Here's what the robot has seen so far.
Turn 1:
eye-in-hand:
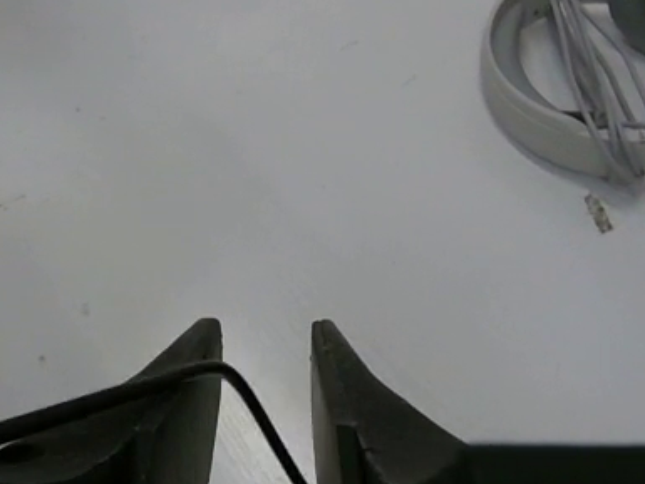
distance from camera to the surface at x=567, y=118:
42.2 cm
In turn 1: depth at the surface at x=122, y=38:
56.8 cm
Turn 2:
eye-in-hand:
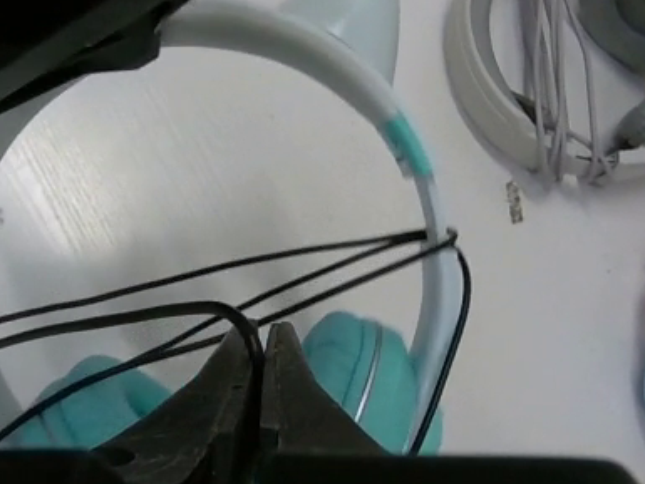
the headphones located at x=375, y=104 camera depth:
21.4 cm
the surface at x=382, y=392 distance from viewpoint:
21.6 cm
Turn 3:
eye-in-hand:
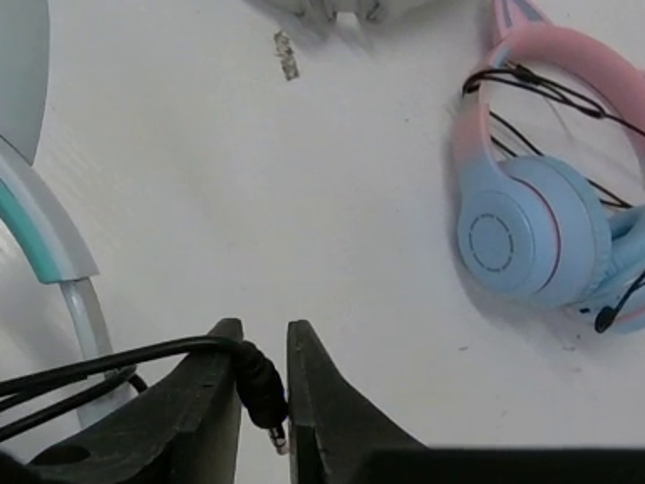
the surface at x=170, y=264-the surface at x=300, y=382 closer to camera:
The surface at x=300, y=382
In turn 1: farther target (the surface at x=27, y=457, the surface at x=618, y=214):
The surface at x=618, y=214
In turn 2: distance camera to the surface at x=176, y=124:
41.3 cm
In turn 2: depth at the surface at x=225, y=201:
40.9 cm
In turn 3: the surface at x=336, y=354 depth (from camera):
36.6 cm
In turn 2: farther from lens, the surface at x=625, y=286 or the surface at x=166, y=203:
The surface at x=625, y=286
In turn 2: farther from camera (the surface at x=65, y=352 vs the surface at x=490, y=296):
The surface at x=490, y=296
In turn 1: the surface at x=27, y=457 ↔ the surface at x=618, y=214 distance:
42.7 cm
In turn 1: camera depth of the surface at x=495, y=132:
47.8 cm
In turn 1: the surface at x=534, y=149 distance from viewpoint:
45.7 cm
